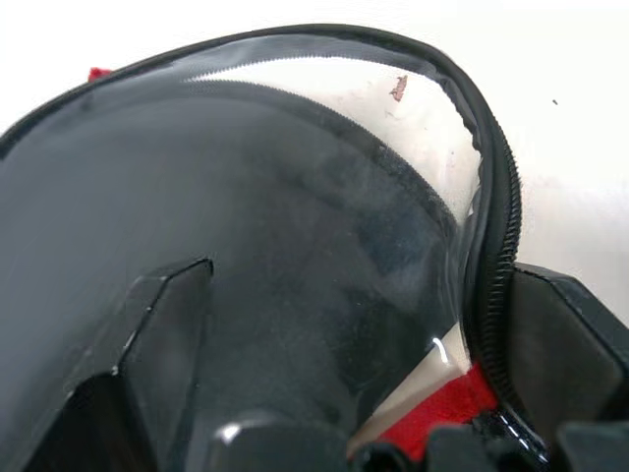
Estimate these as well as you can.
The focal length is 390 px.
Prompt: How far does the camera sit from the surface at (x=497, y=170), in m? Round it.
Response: 0.10 metres

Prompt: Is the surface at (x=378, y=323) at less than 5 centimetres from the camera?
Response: no

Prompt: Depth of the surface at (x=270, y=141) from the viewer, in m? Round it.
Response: 0.15 metres

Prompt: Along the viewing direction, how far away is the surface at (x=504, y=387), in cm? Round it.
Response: 8 centimetres

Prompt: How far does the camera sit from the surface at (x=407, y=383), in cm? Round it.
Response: 10 centimetres

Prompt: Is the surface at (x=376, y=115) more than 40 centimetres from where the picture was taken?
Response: no

